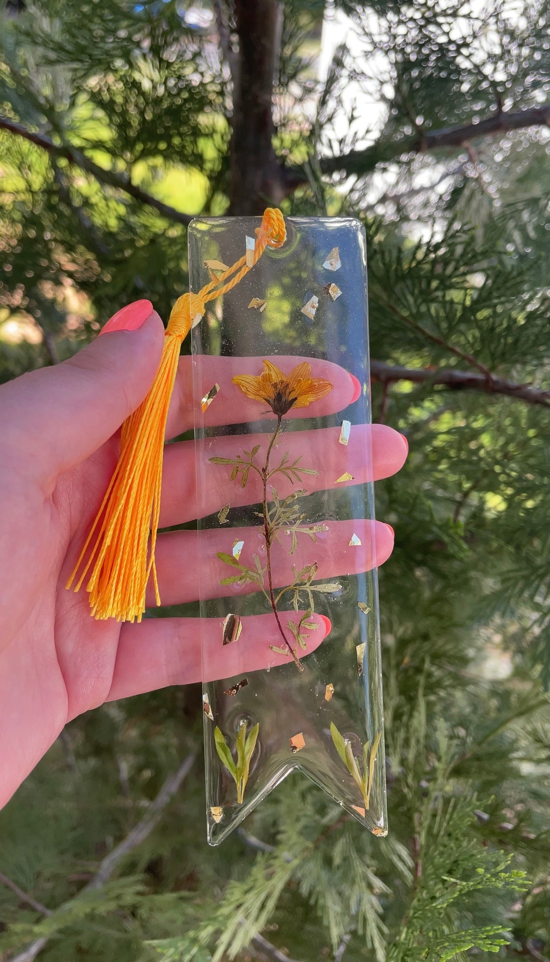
Question: i need the depth for the flower stem at pixel 269,543
[A] 0.18m
[B] 0.59m
[C] 0.10m
[D] 0.32m
Answer: [A]

Question: What is the true 3D distance from the orange tassel at pixel 144,462 to the resin bookmark at pixel 286,520?
[A] 0.02m
[B] 0.04m
Answer: [B]

Question: what depth is the resin bookmark at pixel 286,520 at
[A] 0.36m
[B] 0.09m
[C] 0.18m
Answer: [C]

Question: So how far away from us is the small pressed sprout at pixel 357,763 in this picture?
[A] 0.12m
[B] 0.08m
[C] 0.06m
[D] 0.18m
Answer: [D]

